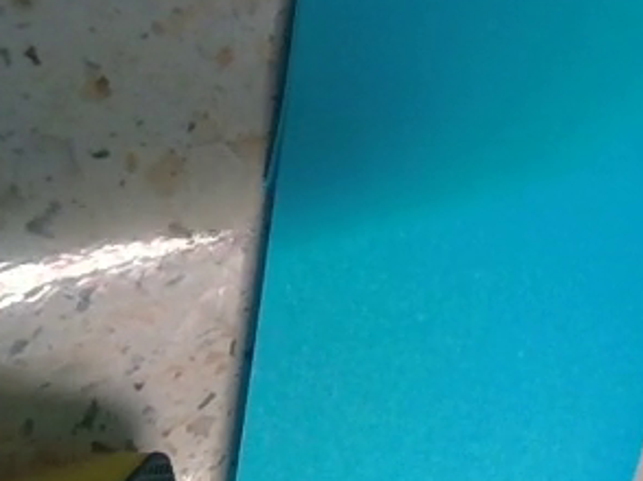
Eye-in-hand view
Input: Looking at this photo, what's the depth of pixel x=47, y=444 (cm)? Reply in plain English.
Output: Pixel x=47, y=444 has a depth from the camera of 9.1 centimetres.
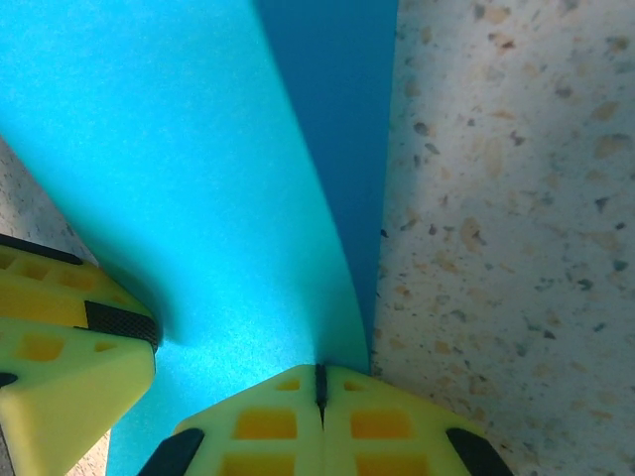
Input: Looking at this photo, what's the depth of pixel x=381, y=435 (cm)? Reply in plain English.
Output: Pixel x=381, y=435 has a depth from the camera of 7.1 centimetres.
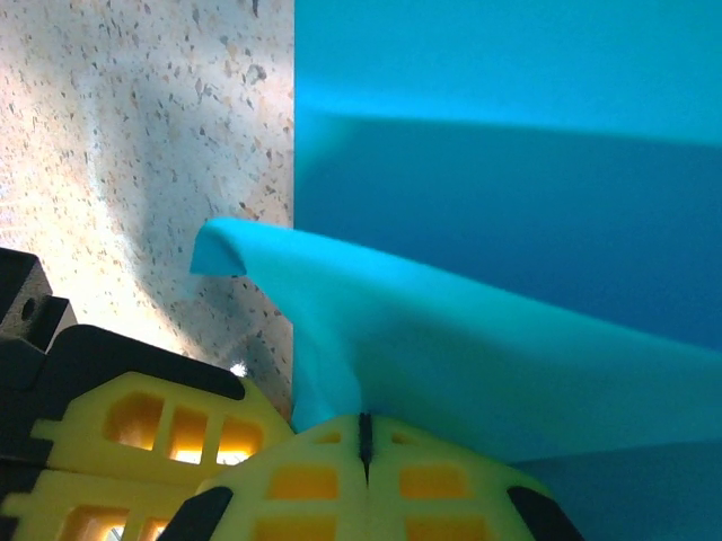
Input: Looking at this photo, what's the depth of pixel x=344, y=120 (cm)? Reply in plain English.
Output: Pixel x=344, y=120 has a depth from the camera of 7.6 centimetres.
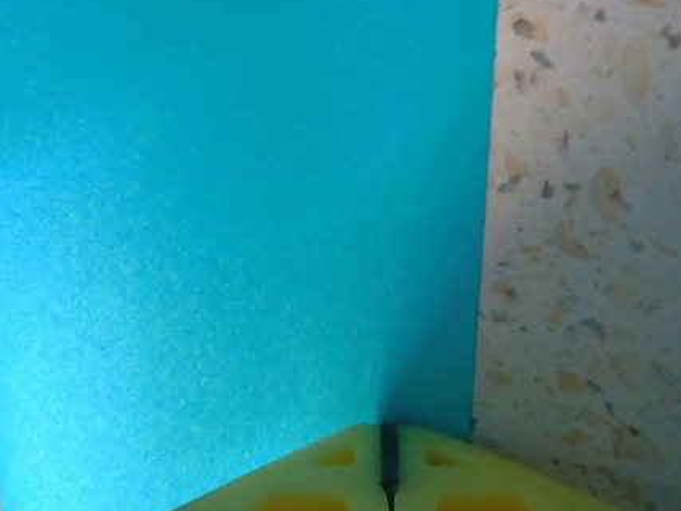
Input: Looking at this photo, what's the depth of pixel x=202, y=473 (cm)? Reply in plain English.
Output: Pixel x=202, y=473 has a depth from the camera of 12.9 centimetres.
